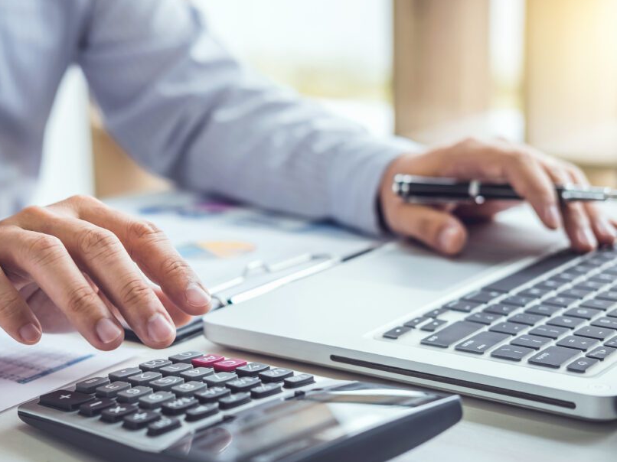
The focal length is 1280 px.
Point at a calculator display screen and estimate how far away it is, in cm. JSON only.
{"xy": [301, 424], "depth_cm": 55.3}
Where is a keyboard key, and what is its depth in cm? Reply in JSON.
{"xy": [452, 334], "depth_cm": 65.7}
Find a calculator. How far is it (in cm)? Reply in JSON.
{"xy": [237, 422], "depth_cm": 56.2}
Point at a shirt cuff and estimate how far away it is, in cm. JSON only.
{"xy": [363, 181], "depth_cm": 99.7}
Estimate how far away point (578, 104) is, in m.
1.311
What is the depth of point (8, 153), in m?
1.231
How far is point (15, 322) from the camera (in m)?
0.663
